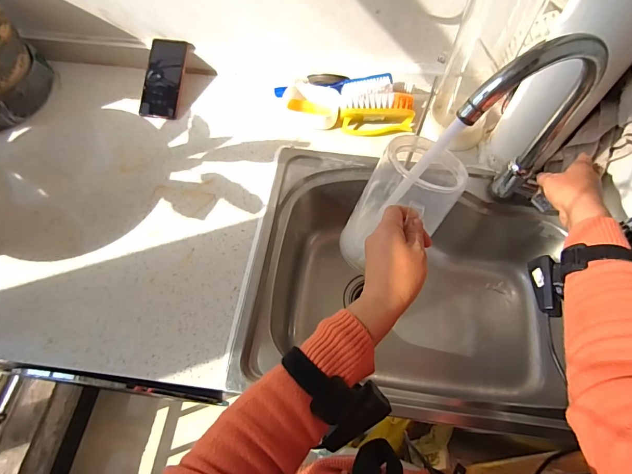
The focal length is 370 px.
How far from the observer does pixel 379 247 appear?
368 millimetres

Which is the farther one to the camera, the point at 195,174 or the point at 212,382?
the point at 195,174

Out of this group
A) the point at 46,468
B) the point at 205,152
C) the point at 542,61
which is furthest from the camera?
the point at 46,468

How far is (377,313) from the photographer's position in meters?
0.333

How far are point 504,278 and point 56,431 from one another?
134.9cm

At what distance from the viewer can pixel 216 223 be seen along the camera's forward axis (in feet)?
2.043

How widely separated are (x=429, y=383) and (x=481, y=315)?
17.2 cm

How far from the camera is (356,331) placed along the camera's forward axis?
0.327 meters

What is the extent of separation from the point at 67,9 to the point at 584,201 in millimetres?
920

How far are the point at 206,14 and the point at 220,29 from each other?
34 millimetres

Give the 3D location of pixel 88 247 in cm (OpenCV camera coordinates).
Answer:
(-36.7, 1.7, 60.9)

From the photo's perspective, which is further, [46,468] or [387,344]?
[46,468]

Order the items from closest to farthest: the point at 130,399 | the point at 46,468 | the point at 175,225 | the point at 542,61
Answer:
the point at 542,61 < the point at 175,225 < the point at 46,468 < the point at 130,399

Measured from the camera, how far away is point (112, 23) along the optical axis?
28.47 inches

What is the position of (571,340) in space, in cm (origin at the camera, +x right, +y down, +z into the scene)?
(24.4, 9.9, 34.5)

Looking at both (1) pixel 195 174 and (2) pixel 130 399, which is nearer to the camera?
(1) pixel 195 174

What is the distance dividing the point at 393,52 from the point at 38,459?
56.93 inches

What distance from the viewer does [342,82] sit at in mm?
696

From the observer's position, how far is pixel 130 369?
0.523 metres

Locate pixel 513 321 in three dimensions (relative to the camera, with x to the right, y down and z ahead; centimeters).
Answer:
(37.4, 16.0, 68.5)

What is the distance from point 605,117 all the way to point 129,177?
76.9cm

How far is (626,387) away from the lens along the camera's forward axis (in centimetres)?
27.0

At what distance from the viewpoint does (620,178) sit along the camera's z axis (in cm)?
55.9
